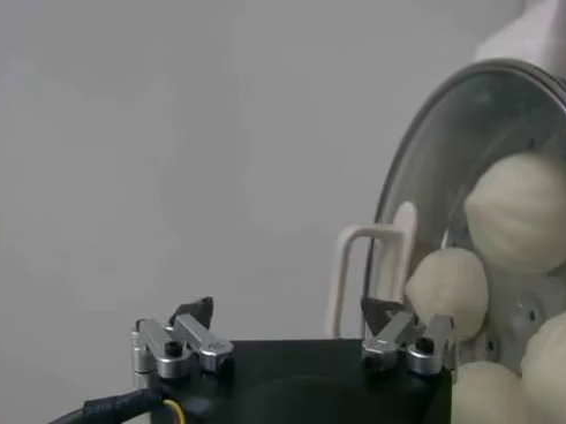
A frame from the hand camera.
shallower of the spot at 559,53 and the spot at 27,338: the spot at 559,53
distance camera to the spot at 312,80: 53.6 cm
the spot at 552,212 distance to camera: 22.7 cm
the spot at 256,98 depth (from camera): 53.5 cm
